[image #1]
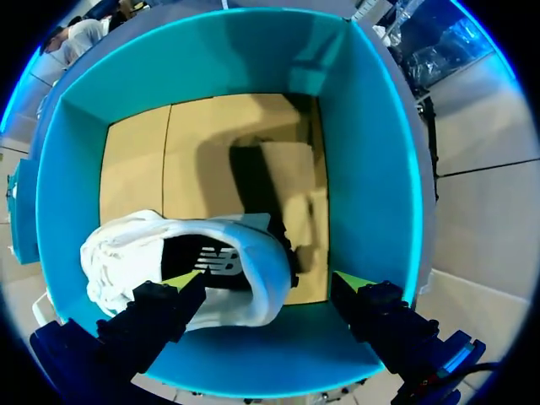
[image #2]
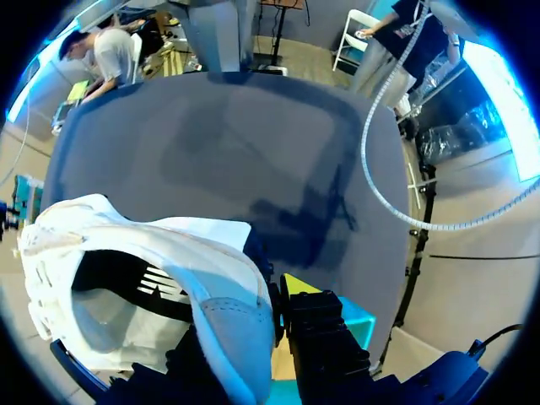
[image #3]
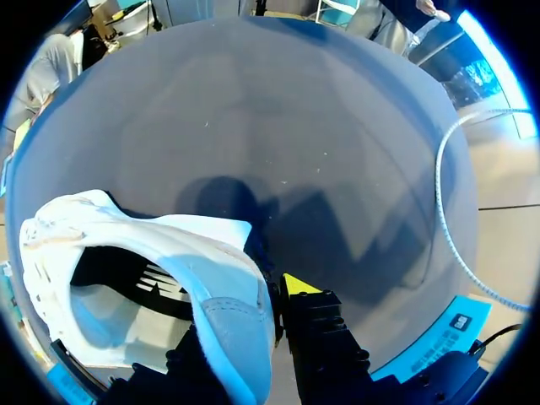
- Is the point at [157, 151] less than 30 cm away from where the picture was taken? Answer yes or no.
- Yes.
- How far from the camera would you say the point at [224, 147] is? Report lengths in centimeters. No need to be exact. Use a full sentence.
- The camera's distance to the point at [224, 147] comes out to 15 cm.
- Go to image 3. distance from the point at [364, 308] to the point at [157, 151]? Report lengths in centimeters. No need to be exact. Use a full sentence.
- Between the point at [364, 308] and the point at [157, 151], the distance is 28 cm.
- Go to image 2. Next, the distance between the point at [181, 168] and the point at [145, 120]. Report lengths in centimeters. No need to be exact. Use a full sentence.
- Between the point at [181, 168] and the point at [145, 120], the distance is 25 cm.
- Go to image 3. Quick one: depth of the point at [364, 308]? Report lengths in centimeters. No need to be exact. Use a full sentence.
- Seen from the camera, the point at [364, 308] lies at a depth of 16 cm.
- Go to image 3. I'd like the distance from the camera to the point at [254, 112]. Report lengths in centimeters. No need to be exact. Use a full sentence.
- The depth of the point at [254, 112] is 16 cm.
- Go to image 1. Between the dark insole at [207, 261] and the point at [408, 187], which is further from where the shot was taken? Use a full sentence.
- Seen from the camera, of the point at [408, 187] and the dark insole at [207, 261] the further one is the dark insole at [207, 261].
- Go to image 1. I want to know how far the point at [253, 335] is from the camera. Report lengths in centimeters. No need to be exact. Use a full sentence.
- Seen from the camera, the point at [253, 335] lies at a depth of 14 cm.
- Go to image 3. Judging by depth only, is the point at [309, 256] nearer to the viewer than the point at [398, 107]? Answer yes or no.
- Yes.
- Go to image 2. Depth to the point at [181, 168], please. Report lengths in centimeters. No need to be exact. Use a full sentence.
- Looking through the camera, the point at [181, 168] is about 40 cm away.
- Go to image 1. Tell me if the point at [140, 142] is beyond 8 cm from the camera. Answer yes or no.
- Yes.
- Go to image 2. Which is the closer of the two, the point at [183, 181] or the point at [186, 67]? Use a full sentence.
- Measured from the camera, the closer of the point at [183, 181] and the point at [186, 67] is the point at [183, 181].
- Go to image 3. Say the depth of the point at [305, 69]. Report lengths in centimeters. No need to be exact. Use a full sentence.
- The point at [305, 69] lies at roughly 17 cm from the camera.
